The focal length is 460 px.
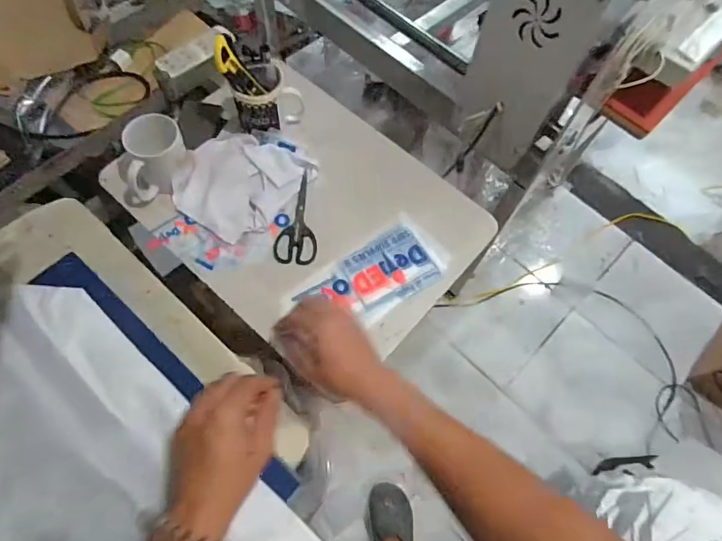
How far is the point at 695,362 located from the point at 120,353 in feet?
5.415

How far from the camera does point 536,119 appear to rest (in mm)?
763

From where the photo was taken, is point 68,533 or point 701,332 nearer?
point 68,533

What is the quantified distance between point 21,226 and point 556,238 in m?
1.271

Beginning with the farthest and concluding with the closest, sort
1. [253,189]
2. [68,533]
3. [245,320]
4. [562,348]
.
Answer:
[562,348] > [253,189] > [245,320] > [68,533]

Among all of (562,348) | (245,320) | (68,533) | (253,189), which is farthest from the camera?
(562,348)

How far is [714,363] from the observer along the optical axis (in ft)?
4.496

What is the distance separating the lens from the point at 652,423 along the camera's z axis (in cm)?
136.1

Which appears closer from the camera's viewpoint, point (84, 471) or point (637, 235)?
point (84, 471)

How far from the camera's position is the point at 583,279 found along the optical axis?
162.0 cm

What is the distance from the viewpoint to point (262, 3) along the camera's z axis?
3.709 ft

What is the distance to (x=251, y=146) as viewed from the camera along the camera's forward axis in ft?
2.496

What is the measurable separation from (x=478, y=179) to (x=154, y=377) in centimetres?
112.9

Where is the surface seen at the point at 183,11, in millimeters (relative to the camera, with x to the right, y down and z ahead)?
(-339, -496, 882)

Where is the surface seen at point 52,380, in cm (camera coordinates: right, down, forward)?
(-31.5, 11.2, 47.0)

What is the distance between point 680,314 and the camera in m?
1.537

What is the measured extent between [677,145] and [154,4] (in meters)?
2.039

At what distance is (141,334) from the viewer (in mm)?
508

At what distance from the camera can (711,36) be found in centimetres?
77.4

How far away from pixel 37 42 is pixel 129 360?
702 millimetres

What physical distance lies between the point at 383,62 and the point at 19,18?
762mm

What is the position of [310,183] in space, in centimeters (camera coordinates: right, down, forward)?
(-8.4, -14.4, 76.3)
